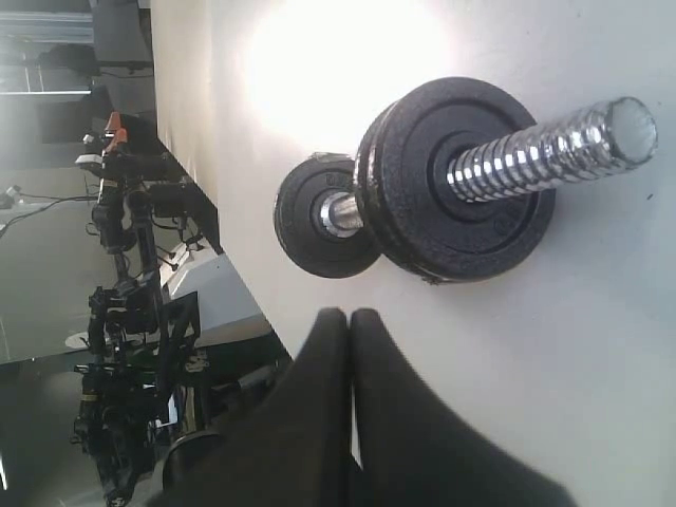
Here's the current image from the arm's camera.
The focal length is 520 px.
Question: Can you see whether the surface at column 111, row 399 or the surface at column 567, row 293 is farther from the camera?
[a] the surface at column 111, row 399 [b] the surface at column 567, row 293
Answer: a

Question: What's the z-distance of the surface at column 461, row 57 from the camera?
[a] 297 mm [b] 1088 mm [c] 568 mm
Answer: a

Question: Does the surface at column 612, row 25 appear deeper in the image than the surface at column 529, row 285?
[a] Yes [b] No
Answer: b

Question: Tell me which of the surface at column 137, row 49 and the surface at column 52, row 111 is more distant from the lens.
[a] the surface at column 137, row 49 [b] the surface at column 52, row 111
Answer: b

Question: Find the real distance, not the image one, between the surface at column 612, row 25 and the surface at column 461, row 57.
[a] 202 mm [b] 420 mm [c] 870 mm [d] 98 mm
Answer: d

